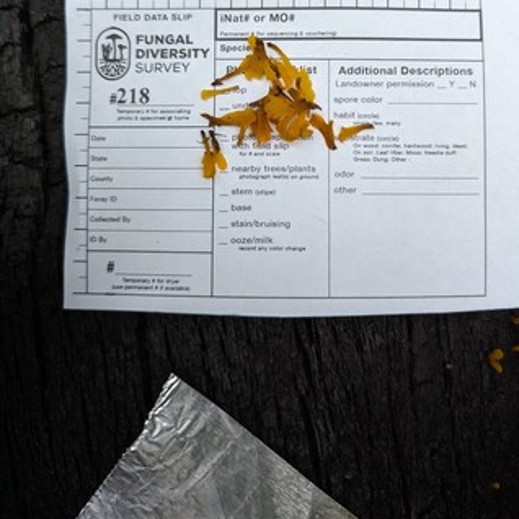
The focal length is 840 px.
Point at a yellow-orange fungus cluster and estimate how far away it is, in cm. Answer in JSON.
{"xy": [271, 108], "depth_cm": 25.5}
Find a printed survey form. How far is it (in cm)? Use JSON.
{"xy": [306, 191], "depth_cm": 25.6}
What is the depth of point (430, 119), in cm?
25.7
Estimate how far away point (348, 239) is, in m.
0.256
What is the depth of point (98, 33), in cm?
25.7
